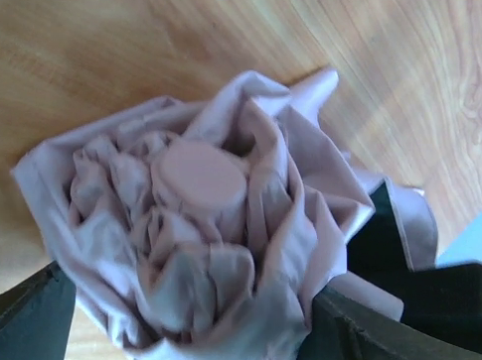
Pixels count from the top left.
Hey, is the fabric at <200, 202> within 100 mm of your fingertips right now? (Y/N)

Y

